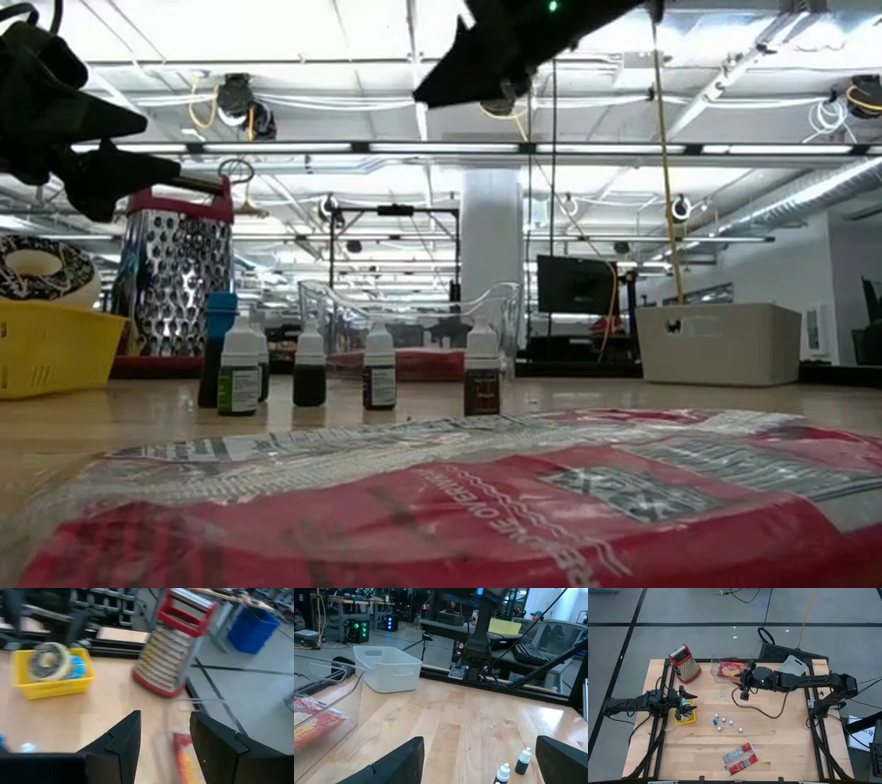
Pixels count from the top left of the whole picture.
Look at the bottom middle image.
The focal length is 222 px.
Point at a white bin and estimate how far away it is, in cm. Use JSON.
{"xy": [386, 666], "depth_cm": 55.4}
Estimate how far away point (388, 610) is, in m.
5.44
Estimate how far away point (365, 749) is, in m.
0.37
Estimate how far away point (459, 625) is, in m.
1.20
